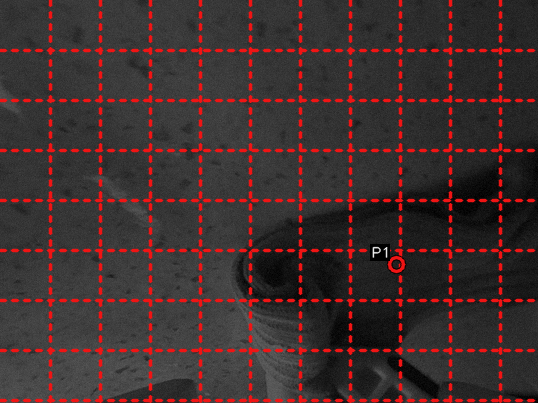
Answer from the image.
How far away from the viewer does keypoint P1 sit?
The z-distance from the camera to keypoint P1 is 5.9 in.

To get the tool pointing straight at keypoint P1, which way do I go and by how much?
Lining the jaws up with keypoint P1 requires a translation of 1.1 in right and 0.0 in up.

